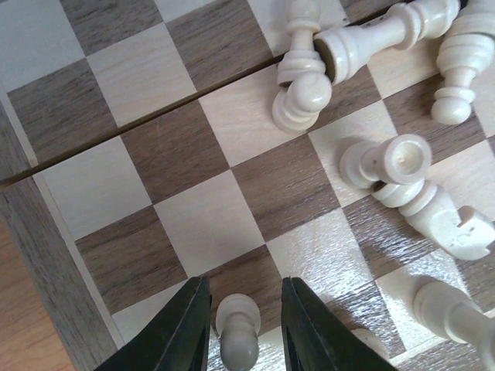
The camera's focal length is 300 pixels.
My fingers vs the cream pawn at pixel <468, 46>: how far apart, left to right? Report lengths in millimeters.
71 millimeters right
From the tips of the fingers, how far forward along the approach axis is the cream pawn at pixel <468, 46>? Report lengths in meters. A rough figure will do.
0.04 meters
